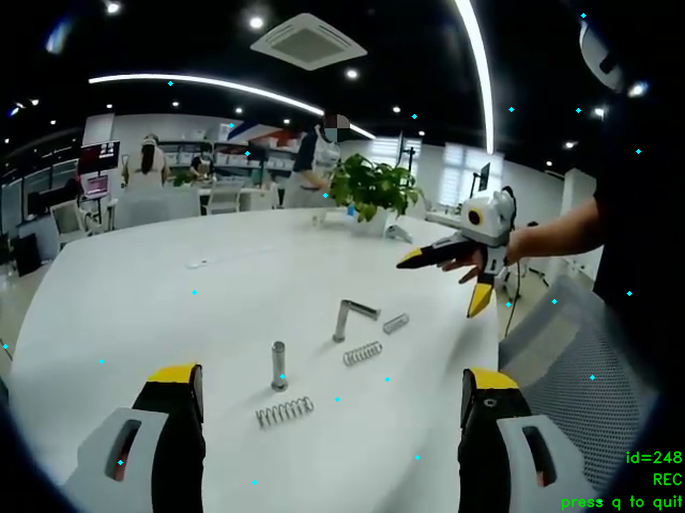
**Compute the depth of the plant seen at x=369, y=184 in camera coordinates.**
84 centimetres

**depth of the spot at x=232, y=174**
418 centimetres

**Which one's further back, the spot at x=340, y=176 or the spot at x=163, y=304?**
The spot at x=340, y=176

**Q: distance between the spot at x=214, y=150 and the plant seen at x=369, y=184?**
444 centimetres

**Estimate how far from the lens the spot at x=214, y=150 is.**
372 centimetres

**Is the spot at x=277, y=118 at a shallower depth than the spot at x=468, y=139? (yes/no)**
No

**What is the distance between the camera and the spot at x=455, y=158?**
401 centimetres

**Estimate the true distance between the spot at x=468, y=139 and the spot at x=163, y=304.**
534 centimetres

